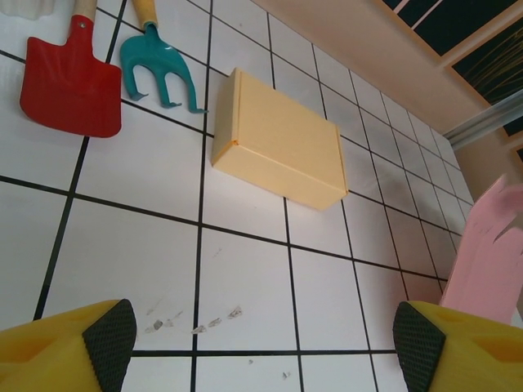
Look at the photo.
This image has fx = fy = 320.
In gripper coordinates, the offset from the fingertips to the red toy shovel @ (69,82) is 6 inches to the left, 2 inches up and 8 inches forward.
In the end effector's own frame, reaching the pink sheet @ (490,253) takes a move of 10 inches to the right, 5 inches down and 9 inches forward.
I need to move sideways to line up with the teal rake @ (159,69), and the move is 4 inches to the left.
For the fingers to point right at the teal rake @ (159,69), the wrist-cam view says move up.
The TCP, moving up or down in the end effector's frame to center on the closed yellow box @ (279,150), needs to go 1 inch down.
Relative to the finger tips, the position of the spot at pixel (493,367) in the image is lower.
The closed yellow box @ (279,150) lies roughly 9 inches from the fingertips.
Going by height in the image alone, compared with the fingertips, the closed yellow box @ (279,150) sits higher.
